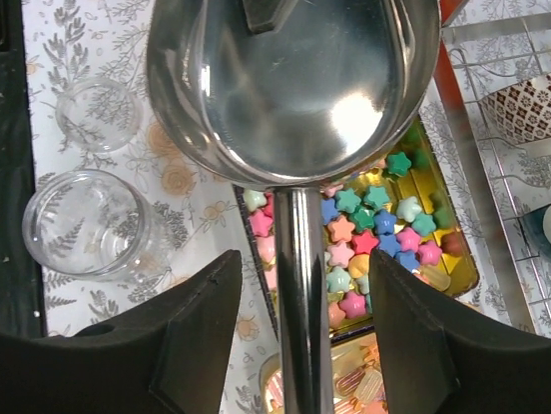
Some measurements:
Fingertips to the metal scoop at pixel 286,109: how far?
Approx. 0.055m.
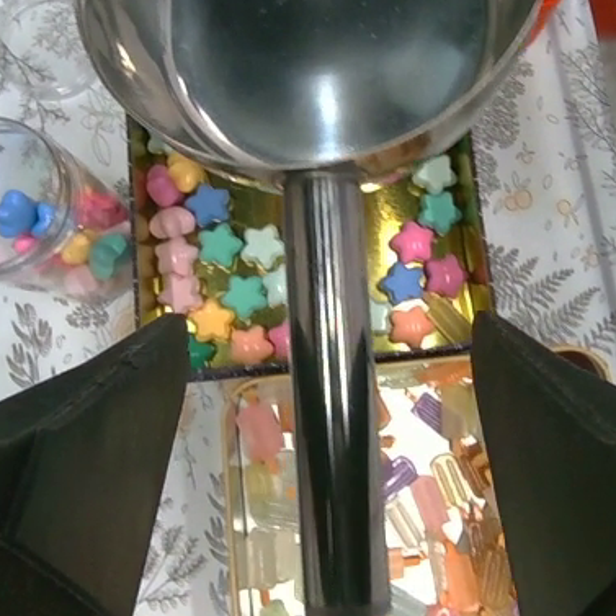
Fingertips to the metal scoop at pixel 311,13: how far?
Approx. 0.088m.
